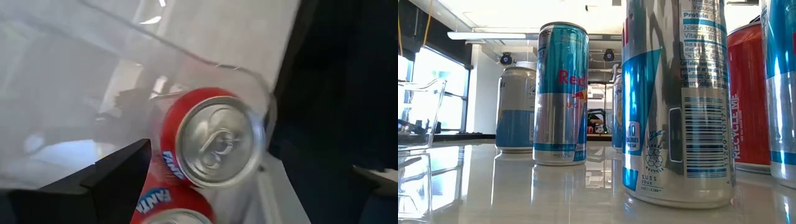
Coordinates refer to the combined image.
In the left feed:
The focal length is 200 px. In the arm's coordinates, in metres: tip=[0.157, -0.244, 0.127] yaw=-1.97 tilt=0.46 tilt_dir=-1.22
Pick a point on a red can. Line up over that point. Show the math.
Red can: pixel (211, 140)
Where the gripper would land: (209, 144)
Offset right in the picture ≈ 0.001 m
Offset up in the picture ≈ 0.003 m
Picture right, in the arm's axes = (cos(yaw), sin(yaw)) = (cos(-1.97), sin(-1.97)) = (-0.389, -0.921)
Picture up, in the arm's axes = (-sin(yaw), cos(yaw)) = (0.921, -0.389)
Move = offset right × picture right + offset up × picture up = 0.001 × (-0.389, -0.921) + 0.003 × (0.921, -0.389) = (0.002, -0.002) m
New position = tip + move = (0.157, -0.244) + (0.002, -0.002) = (0.159, -0.246) m
Distance to move = √(0.002² + (-0.002)²) = 0.003 m
Lined up before the move (within 0.02 m)? 0.003 < 0.02, so yes
